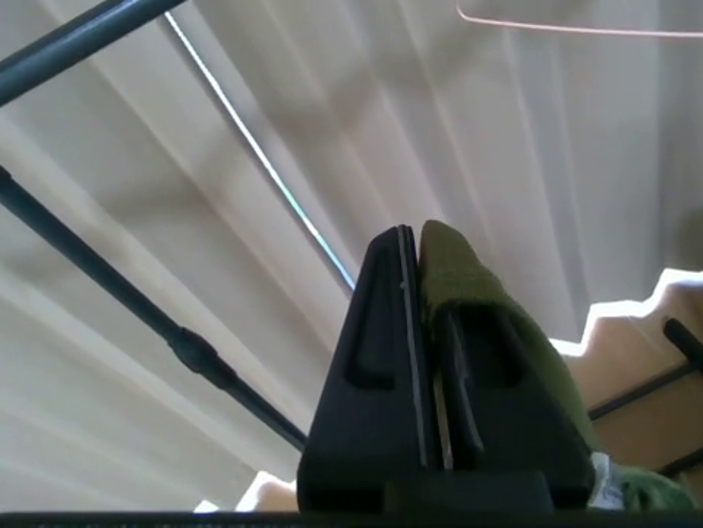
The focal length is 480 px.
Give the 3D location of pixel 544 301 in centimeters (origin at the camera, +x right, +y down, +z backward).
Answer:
(42.5, 8.1, -104.3)

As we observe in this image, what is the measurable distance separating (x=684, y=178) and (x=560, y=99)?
0.36m

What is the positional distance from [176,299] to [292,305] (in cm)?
22.0

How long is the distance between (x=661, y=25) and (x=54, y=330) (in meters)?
1.08

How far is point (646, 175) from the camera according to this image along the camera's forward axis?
0.87 meters

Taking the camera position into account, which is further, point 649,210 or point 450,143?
point 649,210

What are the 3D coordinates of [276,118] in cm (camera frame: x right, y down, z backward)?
(-10.1, -19.6, -64.8)

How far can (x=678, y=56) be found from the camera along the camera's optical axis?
0.72 metres

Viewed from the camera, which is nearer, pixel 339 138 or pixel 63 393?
pixel 339 138

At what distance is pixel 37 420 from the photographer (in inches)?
36.54

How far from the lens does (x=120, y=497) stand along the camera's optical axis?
1.17 metres

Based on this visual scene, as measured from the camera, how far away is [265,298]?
889 millimetres

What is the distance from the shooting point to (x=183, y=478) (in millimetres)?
1176

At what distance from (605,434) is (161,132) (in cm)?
104.0

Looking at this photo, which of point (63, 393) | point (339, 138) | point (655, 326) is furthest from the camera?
point (655, 326)

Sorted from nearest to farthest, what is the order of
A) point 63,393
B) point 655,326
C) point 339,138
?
point 339,138 < point 63,393 < point 655,326

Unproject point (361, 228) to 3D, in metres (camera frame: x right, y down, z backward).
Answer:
(0.015, -0.062, -0.818)

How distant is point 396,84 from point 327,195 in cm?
19.3

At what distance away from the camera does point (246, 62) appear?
1.969ft

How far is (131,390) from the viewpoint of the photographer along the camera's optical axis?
0.98m

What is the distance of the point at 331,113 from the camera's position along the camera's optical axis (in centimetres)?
69.0

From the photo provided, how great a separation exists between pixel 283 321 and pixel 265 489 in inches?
24.49

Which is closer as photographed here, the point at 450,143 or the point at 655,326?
the point at 450,143
